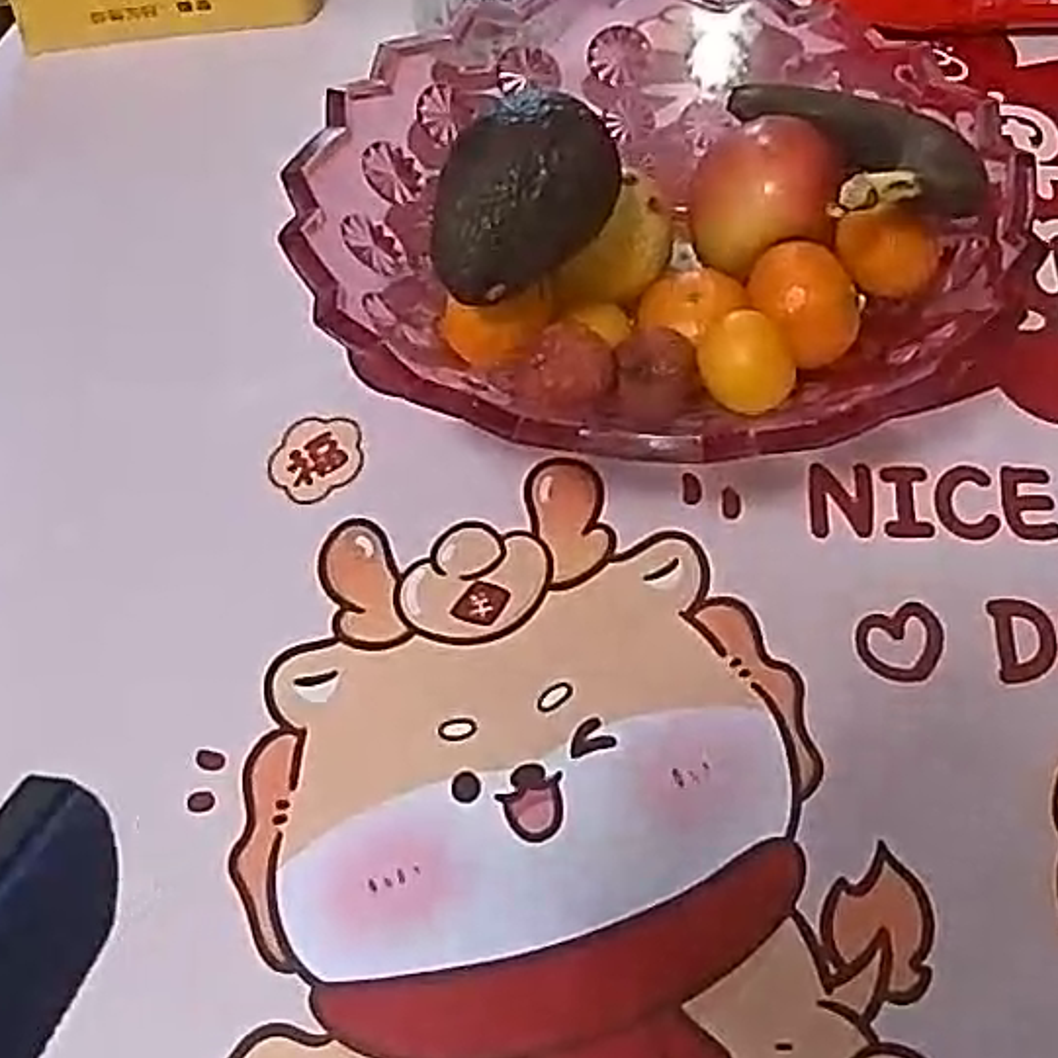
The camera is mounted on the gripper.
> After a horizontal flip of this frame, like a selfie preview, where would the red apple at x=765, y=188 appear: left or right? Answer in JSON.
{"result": "left"}
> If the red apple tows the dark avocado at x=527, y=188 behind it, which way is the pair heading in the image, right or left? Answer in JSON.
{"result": "right"}
